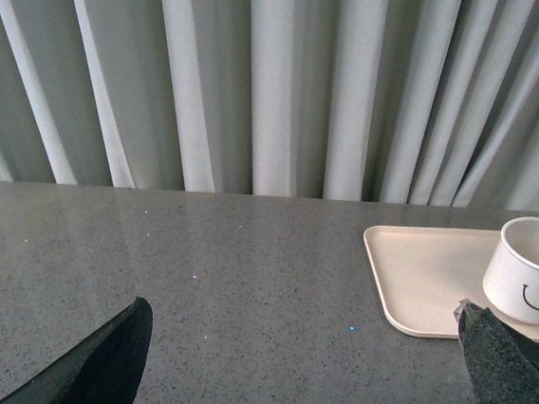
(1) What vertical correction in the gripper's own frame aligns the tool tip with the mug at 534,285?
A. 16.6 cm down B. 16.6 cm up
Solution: A. 16.6 cm down
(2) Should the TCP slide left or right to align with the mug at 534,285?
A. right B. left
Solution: A. right
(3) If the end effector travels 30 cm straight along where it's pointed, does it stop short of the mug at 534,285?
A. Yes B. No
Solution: B. No
